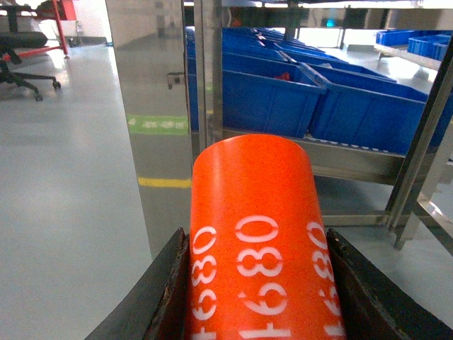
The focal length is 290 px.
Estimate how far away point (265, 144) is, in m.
0.09
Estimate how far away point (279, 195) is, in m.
0.08
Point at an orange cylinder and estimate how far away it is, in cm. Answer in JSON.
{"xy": [262, 283], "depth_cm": 6.8}
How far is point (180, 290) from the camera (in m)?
0.07
